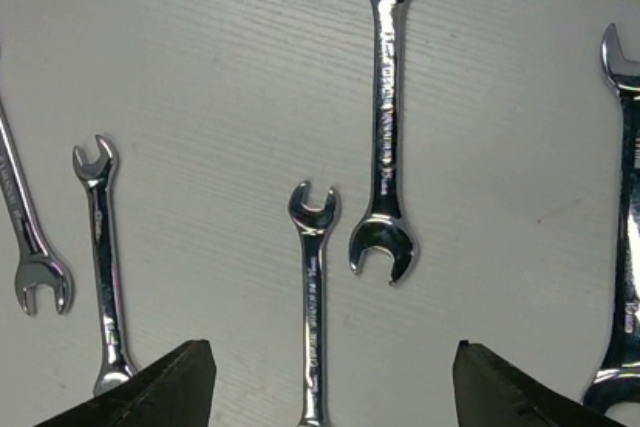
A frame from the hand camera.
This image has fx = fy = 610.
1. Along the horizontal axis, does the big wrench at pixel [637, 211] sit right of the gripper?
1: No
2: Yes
2
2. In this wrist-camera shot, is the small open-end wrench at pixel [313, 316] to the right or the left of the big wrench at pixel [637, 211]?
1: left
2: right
1
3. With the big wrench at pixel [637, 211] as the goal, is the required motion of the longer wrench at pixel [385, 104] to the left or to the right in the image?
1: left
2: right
2
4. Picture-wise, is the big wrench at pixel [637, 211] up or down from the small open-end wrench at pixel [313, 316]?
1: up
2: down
1
